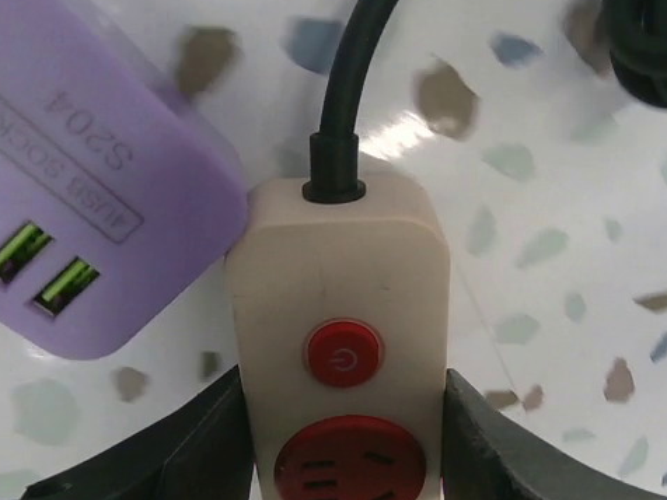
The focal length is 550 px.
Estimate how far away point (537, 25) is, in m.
0.130
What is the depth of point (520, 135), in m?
0.141
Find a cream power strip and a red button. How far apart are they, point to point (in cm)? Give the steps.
Cream power strip: at (338, 287), depth ≈ 11.2 cm
Red button: at (342, 348), depth ≈ 11.6 cm
Offset across the image ≈ 1.3 cm
Depth offset = 11.6 − 11.2 = 0.4 cm
Distance = √(offset across the image² + depth offset²) = √(1.3² + 0.4²) = 1.4 cm
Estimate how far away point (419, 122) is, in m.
0.133
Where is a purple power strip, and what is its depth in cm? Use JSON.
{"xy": [77, 154], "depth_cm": 8.8}
